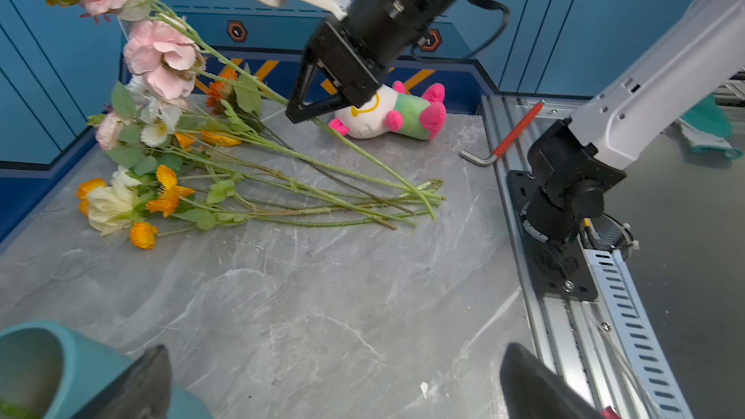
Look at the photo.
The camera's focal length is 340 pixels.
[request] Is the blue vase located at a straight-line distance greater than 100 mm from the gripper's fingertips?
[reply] yes
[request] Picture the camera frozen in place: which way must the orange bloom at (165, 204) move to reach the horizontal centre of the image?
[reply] right
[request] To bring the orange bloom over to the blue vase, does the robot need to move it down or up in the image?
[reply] down
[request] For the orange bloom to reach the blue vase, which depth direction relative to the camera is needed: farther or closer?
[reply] closer
